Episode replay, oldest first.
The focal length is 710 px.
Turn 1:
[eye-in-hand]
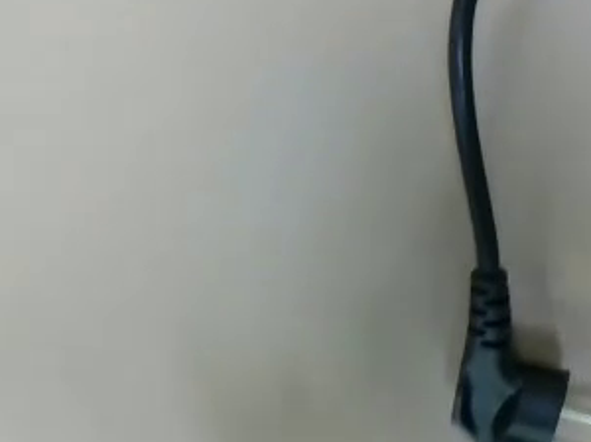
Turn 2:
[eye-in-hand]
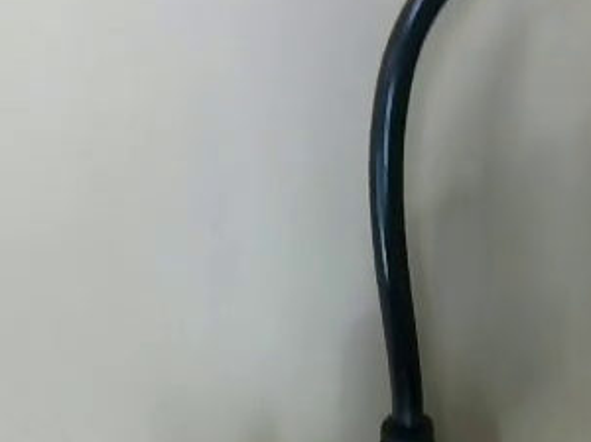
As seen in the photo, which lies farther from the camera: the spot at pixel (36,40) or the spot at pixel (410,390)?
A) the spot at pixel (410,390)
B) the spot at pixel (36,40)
B)
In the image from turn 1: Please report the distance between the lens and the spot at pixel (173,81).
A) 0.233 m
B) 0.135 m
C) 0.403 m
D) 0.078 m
A)
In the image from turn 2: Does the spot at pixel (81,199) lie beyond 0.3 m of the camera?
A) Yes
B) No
B)
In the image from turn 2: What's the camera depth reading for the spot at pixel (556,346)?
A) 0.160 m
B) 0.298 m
A)
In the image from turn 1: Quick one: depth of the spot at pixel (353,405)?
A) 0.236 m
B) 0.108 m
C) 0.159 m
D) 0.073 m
A)
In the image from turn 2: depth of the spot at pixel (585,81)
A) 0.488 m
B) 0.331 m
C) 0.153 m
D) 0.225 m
C)
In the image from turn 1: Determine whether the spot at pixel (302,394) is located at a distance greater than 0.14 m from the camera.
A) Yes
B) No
A)
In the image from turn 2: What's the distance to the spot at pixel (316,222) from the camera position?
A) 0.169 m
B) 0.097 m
A)
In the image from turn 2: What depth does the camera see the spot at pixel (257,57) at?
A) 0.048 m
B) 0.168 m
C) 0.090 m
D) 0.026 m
B)
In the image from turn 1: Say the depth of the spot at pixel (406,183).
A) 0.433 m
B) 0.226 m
B)
